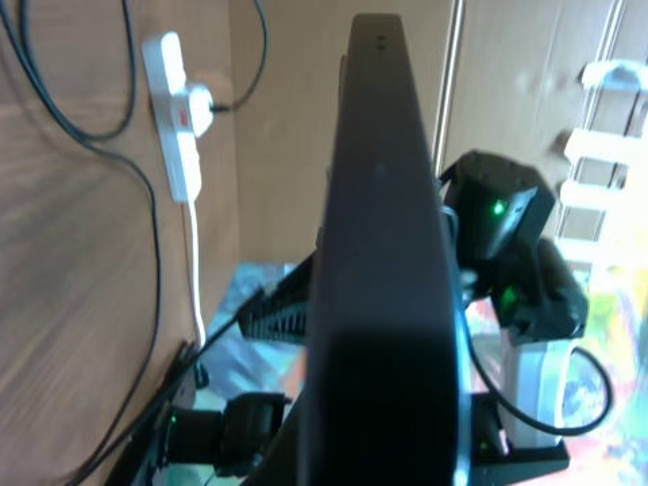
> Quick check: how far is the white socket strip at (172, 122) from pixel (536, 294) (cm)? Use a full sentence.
Measured in 3D, the distance from the white socket strip at (172, 122) to pixel (536, 294) is 43.5 cm.
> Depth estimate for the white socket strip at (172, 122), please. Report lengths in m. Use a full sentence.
Seen from the camera, the white socket strip at (172, 122) lies at a depth of 0.526 m.
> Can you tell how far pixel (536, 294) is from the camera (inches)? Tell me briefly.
The range from the camera to pixel (536, 294) is 13.1 in.
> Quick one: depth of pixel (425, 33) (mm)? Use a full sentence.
From where the picture was taken, pixel (425, 33) is about 857 mm away.
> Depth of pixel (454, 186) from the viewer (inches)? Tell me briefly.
Pixel (454, 186) is at a depth of 12.6 in.
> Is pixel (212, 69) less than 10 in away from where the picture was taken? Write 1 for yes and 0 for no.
0
